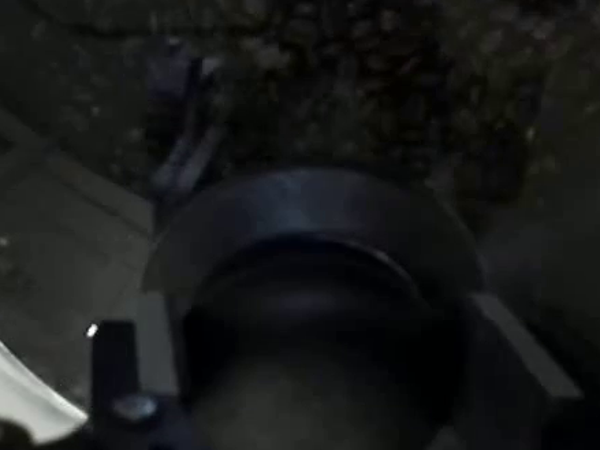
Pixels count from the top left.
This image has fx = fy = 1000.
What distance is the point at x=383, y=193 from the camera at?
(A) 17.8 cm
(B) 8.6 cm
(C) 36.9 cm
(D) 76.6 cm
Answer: (A)
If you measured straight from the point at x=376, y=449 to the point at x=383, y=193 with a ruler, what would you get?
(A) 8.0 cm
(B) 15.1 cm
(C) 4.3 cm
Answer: (C)
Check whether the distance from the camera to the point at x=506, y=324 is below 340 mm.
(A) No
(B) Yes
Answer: (B)
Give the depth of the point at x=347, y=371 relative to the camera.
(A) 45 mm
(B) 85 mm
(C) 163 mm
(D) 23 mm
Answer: (C)
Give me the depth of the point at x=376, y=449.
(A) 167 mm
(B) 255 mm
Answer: (A)
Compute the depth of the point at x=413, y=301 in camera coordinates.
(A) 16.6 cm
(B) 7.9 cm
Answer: (A)
